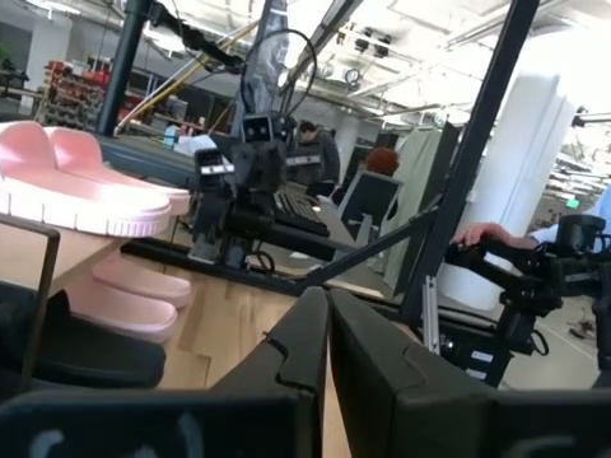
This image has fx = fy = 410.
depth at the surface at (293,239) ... 0.98 m
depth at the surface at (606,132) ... 3.85 m
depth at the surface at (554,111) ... 3.42 m
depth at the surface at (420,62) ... 4.31 m
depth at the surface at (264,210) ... 0.76 m
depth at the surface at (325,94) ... 4.53 m
